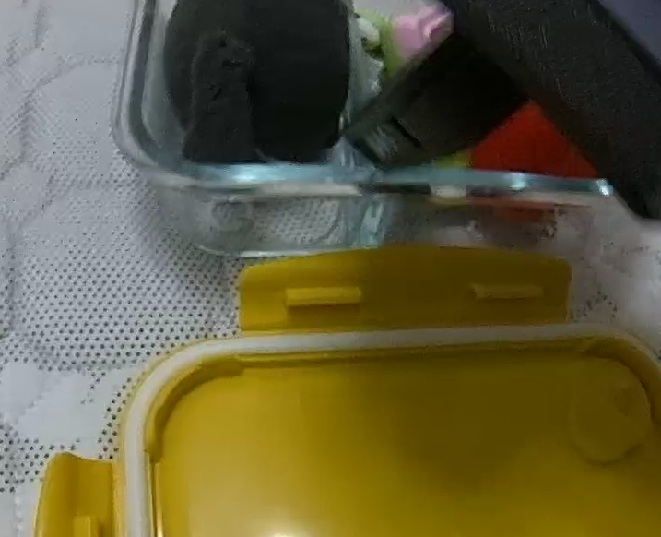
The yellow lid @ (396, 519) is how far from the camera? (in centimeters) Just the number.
18.8

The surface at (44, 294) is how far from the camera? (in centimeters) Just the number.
21.3

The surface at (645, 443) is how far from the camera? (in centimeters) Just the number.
21.3

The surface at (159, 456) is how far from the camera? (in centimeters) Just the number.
18.7

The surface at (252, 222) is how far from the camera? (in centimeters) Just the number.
24.4

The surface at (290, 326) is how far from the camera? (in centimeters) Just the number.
21.4

